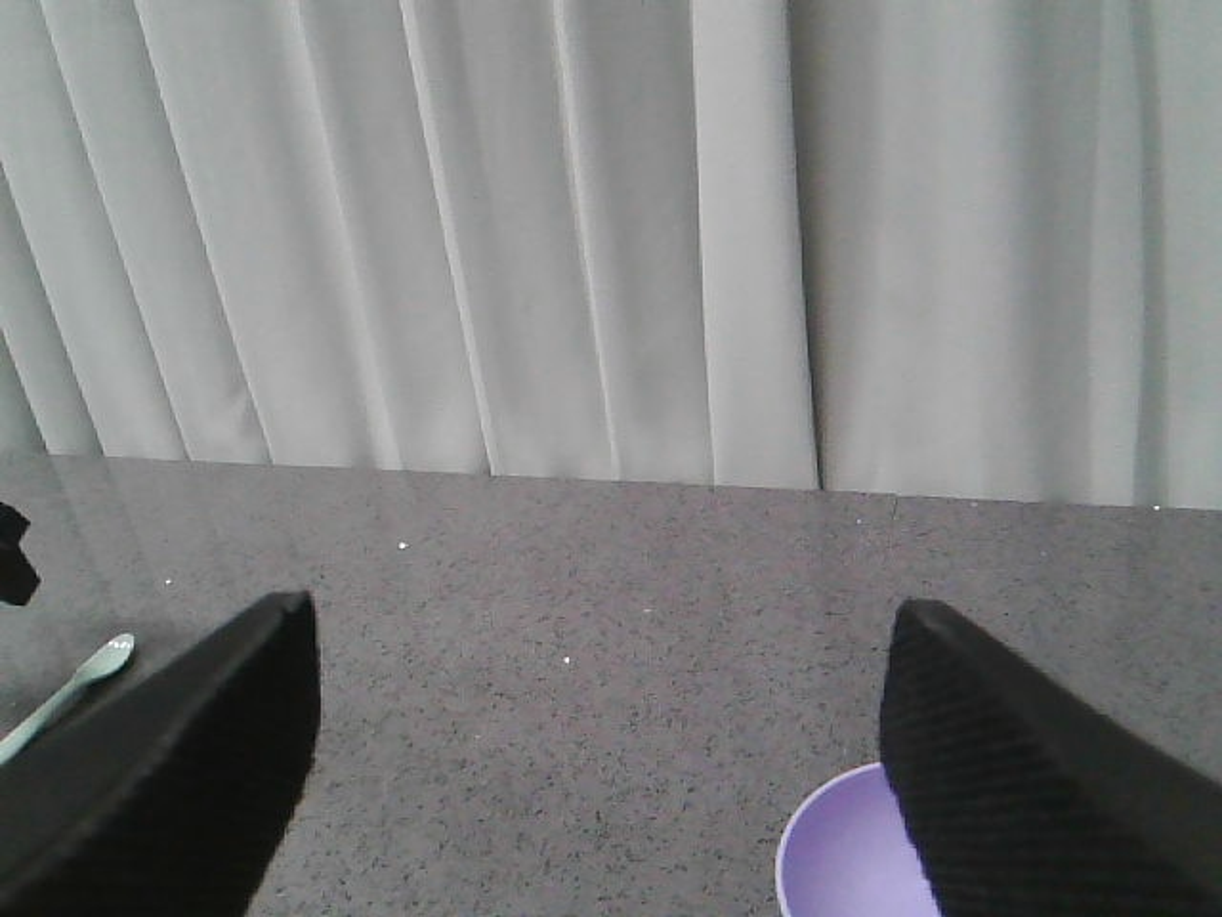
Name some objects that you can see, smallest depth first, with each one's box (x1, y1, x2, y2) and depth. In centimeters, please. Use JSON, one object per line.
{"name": "purple bowl", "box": [775, 764, 939, 917], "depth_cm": 42.7}
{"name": "mint green spoon", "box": [0, 632, 136, 766], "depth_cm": 70.9}

